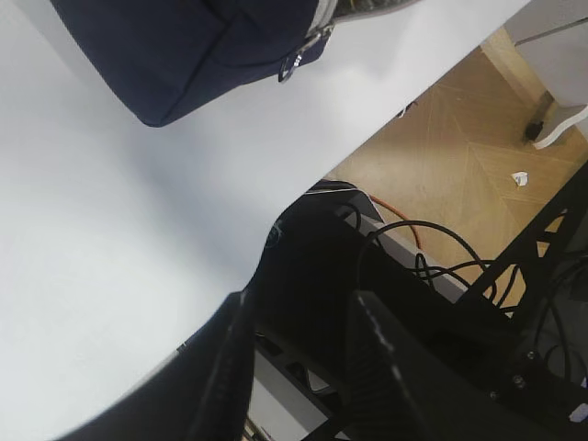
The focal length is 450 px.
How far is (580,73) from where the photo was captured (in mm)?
1247

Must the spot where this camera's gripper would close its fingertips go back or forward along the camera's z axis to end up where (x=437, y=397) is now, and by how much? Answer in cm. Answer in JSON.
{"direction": "back", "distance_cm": 4.9}

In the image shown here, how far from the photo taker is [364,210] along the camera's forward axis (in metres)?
1.053

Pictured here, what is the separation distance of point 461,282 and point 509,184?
37.03 inches

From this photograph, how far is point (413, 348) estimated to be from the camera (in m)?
0.088

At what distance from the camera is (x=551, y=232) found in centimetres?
52.0

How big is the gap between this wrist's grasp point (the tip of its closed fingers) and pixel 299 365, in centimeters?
63.4

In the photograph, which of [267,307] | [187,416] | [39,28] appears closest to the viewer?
[187,416]

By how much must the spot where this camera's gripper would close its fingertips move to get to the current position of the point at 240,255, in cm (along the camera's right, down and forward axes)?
(-4.0, 0.3, 19.4)

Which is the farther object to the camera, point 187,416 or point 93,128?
point 93,128

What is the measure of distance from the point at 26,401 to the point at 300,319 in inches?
18.96

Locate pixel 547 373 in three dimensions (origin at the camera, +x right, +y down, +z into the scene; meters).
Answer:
(0.237, 0.157, 0.427)

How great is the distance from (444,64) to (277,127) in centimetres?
15.0

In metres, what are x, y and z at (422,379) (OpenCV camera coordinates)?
(0.022, 0.030, 0.077)

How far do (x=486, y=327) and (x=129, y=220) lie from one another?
1.442ft

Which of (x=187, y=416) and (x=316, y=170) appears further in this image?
(x=316, y=170)

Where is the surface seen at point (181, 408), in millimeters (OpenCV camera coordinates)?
(-17, 30, 68)

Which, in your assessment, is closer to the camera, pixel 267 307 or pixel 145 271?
pixel 145 271

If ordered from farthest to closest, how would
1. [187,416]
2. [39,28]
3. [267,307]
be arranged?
[267,307] > [39,28] > [187,416]

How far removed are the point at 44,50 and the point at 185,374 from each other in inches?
10.05

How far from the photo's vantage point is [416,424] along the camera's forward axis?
64 mm

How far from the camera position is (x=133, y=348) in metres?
0.295

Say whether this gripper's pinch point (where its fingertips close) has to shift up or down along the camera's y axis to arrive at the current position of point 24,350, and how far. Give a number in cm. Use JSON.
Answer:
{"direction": "down", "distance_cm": 5.5}

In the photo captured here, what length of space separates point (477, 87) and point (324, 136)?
1.189 m

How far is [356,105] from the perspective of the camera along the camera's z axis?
337 mm

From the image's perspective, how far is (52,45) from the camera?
0.875 ft

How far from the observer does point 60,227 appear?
0.275 metres
